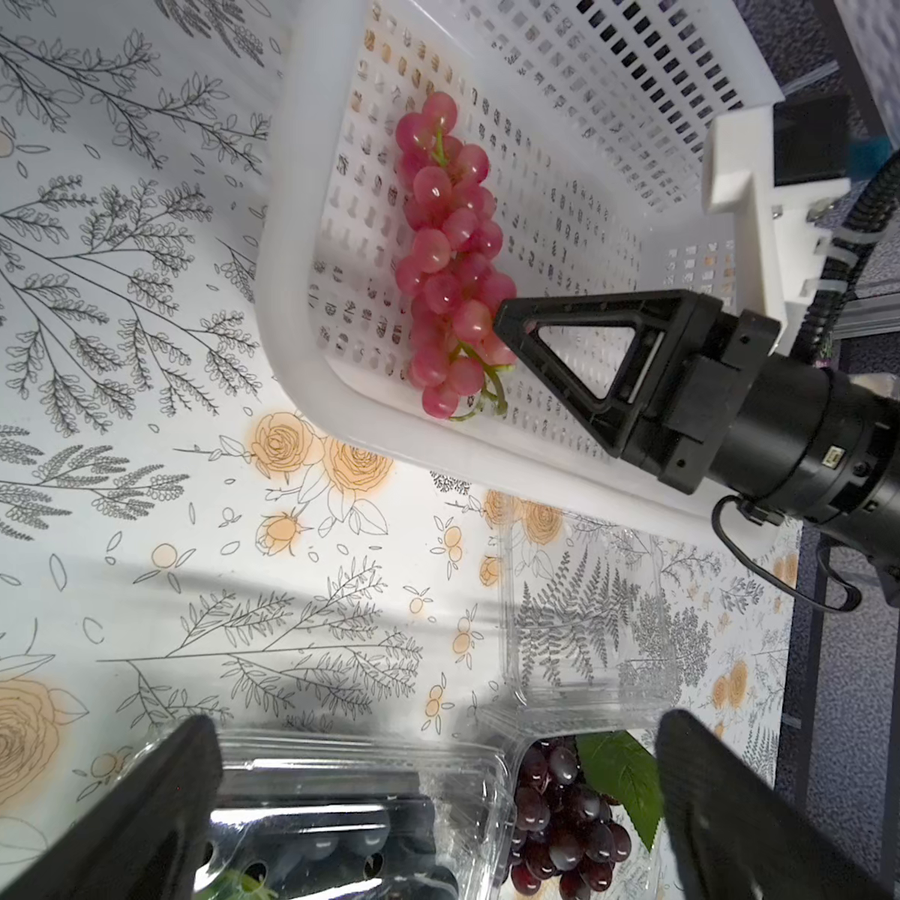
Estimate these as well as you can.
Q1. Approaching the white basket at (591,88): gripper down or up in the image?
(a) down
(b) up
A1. b

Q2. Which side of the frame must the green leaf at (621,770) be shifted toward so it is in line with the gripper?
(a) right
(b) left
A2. b

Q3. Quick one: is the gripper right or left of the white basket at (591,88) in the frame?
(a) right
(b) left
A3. b

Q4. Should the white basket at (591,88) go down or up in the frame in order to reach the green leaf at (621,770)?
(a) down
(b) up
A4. a

